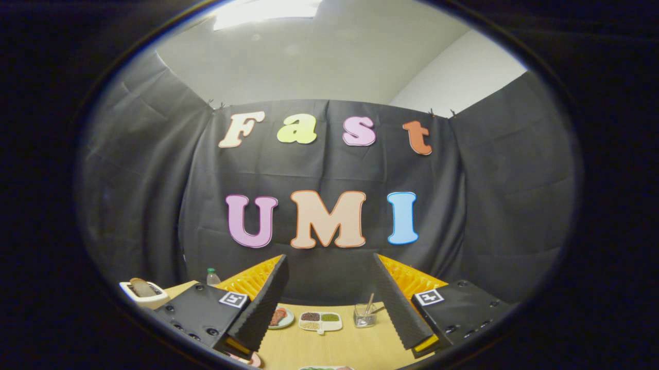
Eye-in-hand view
Q1. the depth at the spot at (305, 136)?
A. 1685 millimetres
B. 3540 millimetres
C. 802 millimetres
A1. C. 802 millimetres

Q2. the depth at the spot at (286, 117)?
A. 195 millimetres
B. 834 millimetres
C. 403 millimetres
A2. B. 834 millimetres

Q3. the depth at the spot at (260, 200)?
A. 372 millimetres
B. 2909 millimetres
C. 738 millimetres
D. 1465 millimetres
A3. C. 738 millimetres

Q4. the depth at the spot at (455, 136)?
A. 401 millimetres
B. 852 millimetres
C. 3846 millimetres
D. 1810 millimetres
A4. B. 852 millimetres

Q5. the depth at the spot at (475, 227)?
A. 1005 millimetres
B. 1581 millimetres
C. 638 millimetres
A5. C. 638 millimetres

Q6. the depth at the spot at (259, 226)?
A. 2122 millimetres
B. 719 millimetres
C. 1235 millimetres
A6. B. 719 millimetres

Q7. how far away is the spot at (286, 117) from the spot at (259, 226)
A. 1202 millimetres
B. 675 millimetres
A7. B. 675 millimetres

Q8. Determine whether the spot at (202, 241) is located at a distance greater than 320 millimetres from the camera.
A. Yes
B. No
A8. A. Yes

